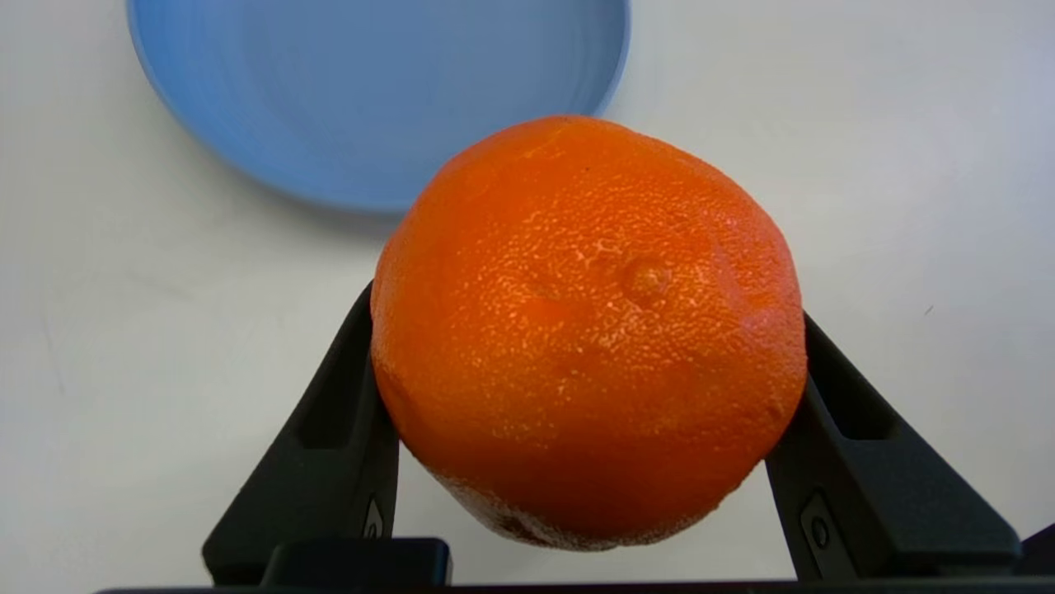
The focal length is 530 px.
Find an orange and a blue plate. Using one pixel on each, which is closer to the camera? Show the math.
Orange: pixel (588, 347), depth ≈ 6.2 cm
Blue plate: pixel (335, 91), depth ≈ 22.9 cm
Depths: 6.2 < 22.9
Closer: orange
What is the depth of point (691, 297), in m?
0.06
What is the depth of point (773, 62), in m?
0.28
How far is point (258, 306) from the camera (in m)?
0.21
